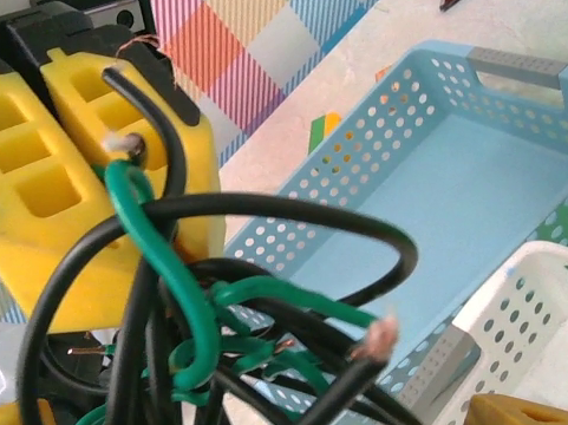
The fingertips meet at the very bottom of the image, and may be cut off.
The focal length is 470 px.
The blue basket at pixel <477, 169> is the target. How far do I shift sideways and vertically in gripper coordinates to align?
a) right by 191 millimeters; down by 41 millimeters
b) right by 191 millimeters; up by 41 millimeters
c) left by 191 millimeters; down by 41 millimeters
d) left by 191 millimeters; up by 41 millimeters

a

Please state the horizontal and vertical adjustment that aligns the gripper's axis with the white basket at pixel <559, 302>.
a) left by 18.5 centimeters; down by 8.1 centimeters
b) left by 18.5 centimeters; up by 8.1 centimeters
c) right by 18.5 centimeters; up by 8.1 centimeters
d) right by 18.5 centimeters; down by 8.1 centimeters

d

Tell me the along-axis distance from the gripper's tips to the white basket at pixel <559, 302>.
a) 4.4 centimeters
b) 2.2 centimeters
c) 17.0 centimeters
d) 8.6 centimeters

c

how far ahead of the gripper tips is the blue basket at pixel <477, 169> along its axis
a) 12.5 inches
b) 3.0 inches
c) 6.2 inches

a

